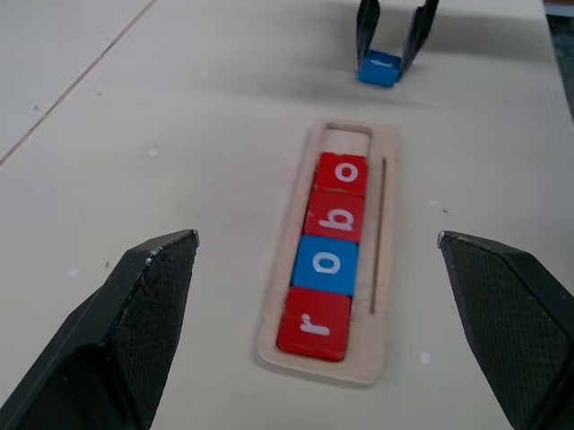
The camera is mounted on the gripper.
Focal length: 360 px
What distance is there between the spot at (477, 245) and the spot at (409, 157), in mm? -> The distance separating the spot at (477, 245) and the spot at (409, 157) is roughly 159 mm.
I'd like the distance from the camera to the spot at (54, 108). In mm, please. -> The distance from the camera to the spot at (54, 108) is 259 mm.
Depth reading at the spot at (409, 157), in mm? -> The distance between the camera and the spot at (409, 157) comes out to 231 mm.
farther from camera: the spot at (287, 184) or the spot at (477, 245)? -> Of the spot at (287, 184) and the spot at (477, 245), the more remote from the camera is the spot at (287, 184).
